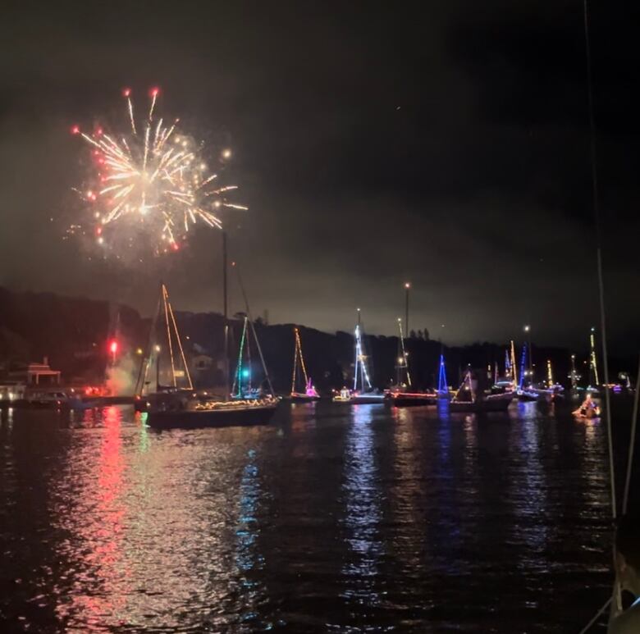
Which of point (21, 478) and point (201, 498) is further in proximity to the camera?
point (21, 478)

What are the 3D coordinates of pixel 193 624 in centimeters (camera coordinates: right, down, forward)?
(-138, 335, 824)

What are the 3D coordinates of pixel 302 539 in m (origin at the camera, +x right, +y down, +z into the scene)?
(-0.30, 3.76, 12.79)

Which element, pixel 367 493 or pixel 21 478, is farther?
pixel 21 478

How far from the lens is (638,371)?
5688 mm

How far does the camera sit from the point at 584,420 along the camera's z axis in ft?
176

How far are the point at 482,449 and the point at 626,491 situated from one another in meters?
24.6

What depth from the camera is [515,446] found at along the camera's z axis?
31938mm

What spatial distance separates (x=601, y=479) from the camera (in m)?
21.0

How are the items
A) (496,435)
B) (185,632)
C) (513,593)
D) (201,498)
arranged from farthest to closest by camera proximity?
(496,435) → (201,498) → (513,593) → (185,632)

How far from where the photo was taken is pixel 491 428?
45.6m

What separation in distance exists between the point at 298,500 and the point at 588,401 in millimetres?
47025

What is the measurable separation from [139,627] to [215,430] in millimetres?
37436

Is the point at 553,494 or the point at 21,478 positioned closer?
the point at 553,494

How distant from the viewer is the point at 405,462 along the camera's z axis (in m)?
25.2

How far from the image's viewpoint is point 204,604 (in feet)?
29.6

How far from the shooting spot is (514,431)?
138ft

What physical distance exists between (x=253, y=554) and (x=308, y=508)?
4.35 m

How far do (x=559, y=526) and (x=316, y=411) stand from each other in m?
61.9

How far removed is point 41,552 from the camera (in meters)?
12.0

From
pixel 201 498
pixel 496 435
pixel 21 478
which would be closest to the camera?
pixel 201 498

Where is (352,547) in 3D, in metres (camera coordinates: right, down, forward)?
(0.52, 3.68, 12.09)

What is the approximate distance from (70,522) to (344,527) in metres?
5.30
